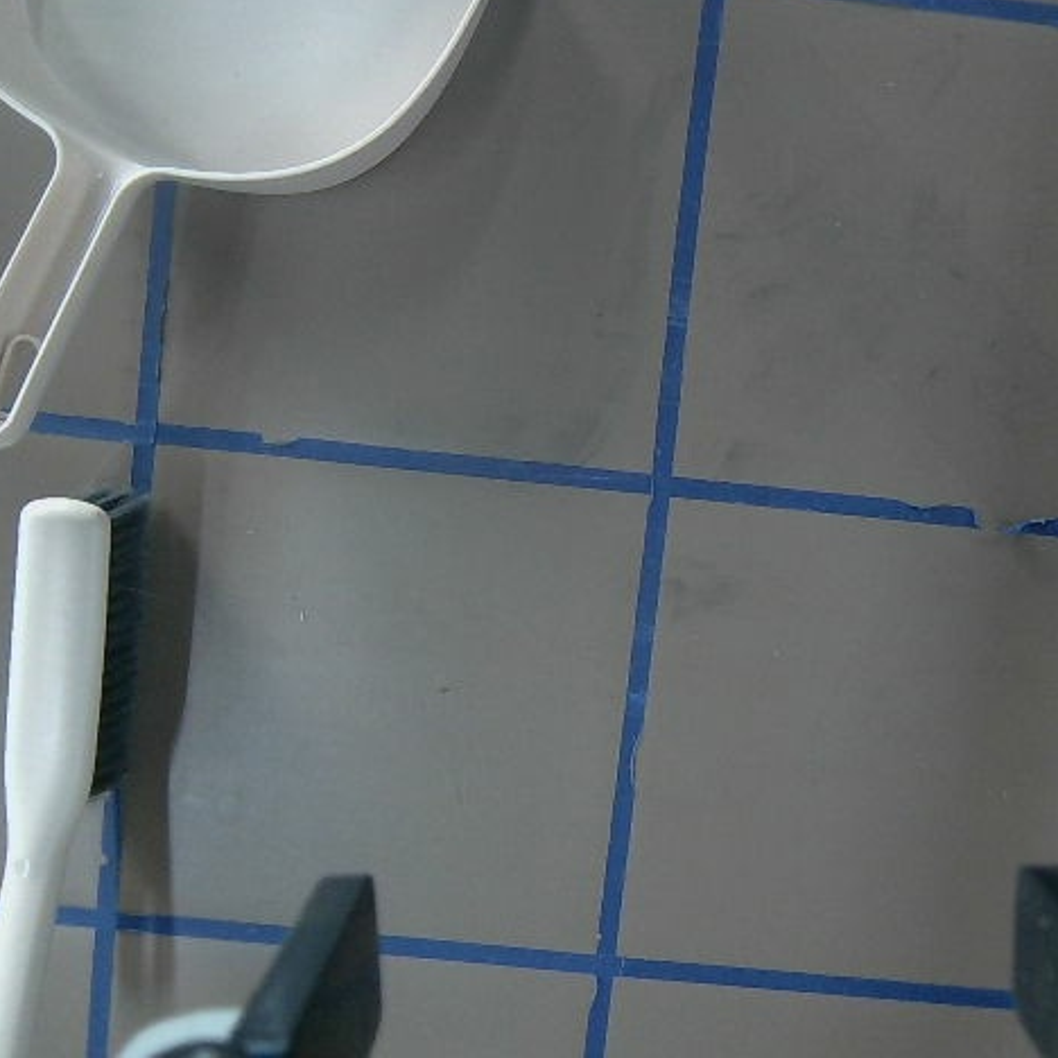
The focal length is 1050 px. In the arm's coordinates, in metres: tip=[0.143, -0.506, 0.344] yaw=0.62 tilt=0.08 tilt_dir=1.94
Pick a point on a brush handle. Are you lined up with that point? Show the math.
Brush handle: pixel (62, 554)
Going straight down, the gripper lands at: (626, 627)
Gap right in the image ≈ -0.239 m
Gap up in the image ≈ 0.042 m
Image right, in the arm's axes = (cos(yaw), sin(yaw)) = (cos(0.62), sin(0.62)) = (0.814, 0.581)
Image up, in the arm's axes = (-sin(yaw), cos(yaw)) = (-0.581, 0.814)
Move = gap right × image right + gap up × image up = -0.239 × (0.814, 0.581) + 0.042 × (-0.581, 0.814) = (-0.219, -0.105) m
Goal = tip + move = (0.143, -0.506) + (-0.219, -0.105) = (-0.076, -0.611) m
Distance to move = √((-0.219)² + (-0.105)²) = 0.243 m
Lined up (within 0.02 m)? 0.243 ≥ 0.02, so no
